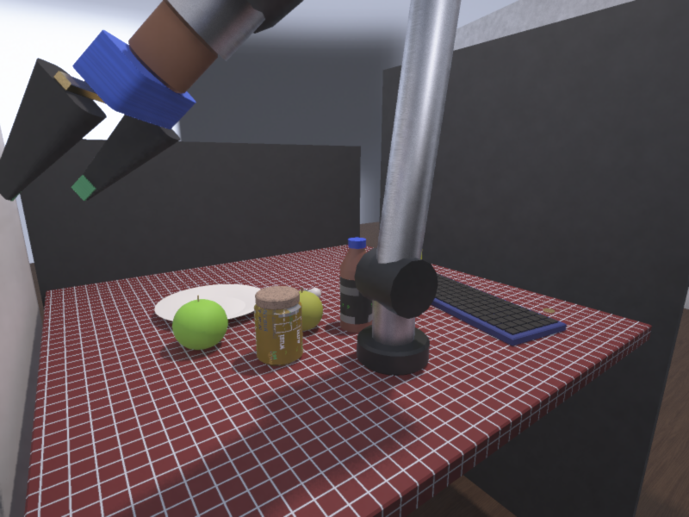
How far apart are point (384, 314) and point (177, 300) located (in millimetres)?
460

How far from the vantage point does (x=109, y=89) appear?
0.877ft

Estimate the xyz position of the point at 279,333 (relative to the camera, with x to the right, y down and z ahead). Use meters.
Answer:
(-0.090, 0.104, 0.529)

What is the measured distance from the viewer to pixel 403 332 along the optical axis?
53.0cm

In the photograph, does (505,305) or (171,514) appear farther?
(505,305)

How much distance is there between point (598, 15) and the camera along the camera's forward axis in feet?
2.566

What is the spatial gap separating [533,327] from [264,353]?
0.437 meters

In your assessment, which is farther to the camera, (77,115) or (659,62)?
(659,62)

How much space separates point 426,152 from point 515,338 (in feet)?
1.086

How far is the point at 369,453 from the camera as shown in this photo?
0.385 m

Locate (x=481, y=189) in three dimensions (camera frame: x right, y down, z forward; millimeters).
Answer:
(377, -189, 1062)

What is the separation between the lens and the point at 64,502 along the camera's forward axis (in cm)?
32.9

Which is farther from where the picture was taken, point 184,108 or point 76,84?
point 184,108

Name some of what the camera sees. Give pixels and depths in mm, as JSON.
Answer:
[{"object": "bottle", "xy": [350, 295], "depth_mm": 642}, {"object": "jar", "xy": [278, 325], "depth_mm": 526}, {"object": "keyboard", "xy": [493, 313], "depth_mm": 695}]

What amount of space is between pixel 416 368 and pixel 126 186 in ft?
2.610

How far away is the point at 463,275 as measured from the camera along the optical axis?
3.220ft

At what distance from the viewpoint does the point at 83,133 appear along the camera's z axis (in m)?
0.268

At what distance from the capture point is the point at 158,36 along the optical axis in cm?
27.5
